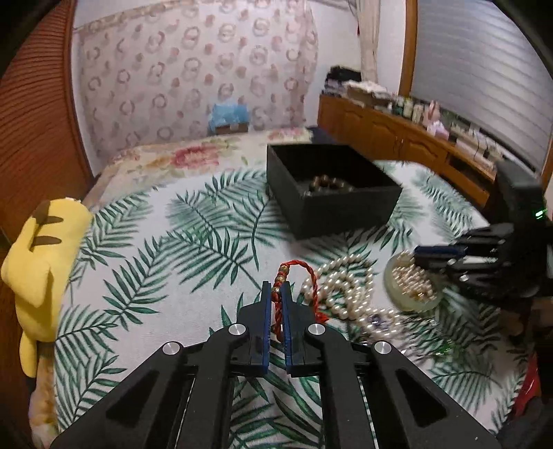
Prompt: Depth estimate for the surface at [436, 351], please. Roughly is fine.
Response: about 13 cm

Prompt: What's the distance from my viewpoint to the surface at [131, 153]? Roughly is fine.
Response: about 101 cm

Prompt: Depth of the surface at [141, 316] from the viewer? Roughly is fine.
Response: about 15 cm

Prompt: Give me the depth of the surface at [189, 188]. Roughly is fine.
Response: about 28 cm

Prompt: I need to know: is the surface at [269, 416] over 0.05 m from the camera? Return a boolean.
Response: true

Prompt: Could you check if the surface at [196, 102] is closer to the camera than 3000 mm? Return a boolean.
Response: true

